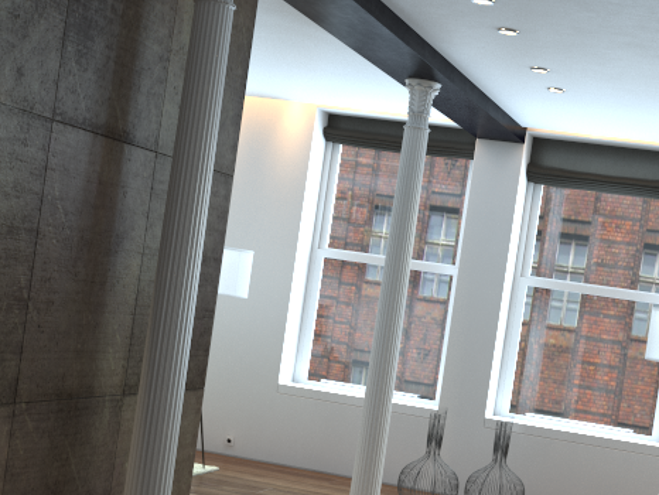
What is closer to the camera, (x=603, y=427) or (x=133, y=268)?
(x=133, y=268)

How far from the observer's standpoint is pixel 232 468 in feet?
32.9

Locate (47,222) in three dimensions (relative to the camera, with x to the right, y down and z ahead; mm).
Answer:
(-990, -82, 4613)

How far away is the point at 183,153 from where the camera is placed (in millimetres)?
5042

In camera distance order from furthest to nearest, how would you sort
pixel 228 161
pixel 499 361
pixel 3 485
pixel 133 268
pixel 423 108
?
pixel 499 361, pixel 423 108, pixel 228 161, pixel 133 268, pixel 3 485

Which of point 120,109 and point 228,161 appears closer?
point 120,109

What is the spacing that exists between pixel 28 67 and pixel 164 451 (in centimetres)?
157

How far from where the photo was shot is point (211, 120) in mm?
5061

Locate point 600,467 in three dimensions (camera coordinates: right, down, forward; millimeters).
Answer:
(2119, 1725, 9611)

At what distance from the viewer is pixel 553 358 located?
1013 centimetres

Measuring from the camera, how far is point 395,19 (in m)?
6.58

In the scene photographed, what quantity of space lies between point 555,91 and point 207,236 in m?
3.09

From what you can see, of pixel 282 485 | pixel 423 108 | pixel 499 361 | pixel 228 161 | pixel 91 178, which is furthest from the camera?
pixel 499 361

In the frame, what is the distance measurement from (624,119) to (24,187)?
5.26 meters

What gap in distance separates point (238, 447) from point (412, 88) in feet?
13.4

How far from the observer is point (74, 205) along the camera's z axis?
4.76m

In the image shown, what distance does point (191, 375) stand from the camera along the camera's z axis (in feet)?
19.2

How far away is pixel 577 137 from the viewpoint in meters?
9.92

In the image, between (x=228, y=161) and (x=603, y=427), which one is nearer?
(x=228, y=161)

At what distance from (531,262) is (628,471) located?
1.91 meters

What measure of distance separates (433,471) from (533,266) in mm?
1881

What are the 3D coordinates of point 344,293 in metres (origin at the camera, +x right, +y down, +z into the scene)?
(0.13, 0.39, 10.78)

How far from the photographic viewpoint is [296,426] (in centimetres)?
1048
